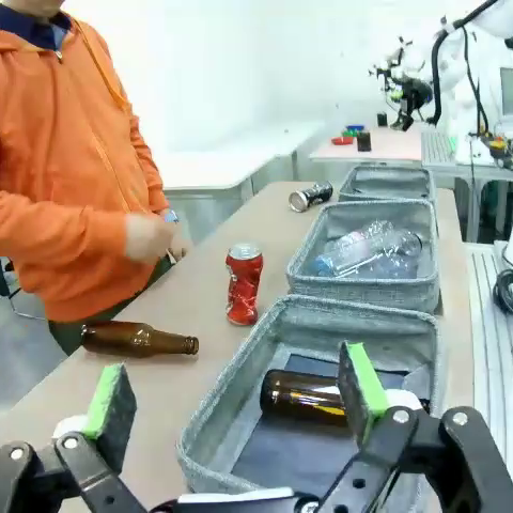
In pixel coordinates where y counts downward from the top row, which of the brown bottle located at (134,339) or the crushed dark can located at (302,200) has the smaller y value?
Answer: the crushed dark can
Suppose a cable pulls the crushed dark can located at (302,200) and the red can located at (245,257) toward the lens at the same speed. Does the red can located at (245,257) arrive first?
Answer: yes
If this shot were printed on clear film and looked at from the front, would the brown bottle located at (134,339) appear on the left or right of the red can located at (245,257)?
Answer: left
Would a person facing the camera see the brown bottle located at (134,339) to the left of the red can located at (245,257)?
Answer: no
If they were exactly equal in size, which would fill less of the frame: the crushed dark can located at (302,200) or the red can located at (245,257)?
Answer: the crushed dark can
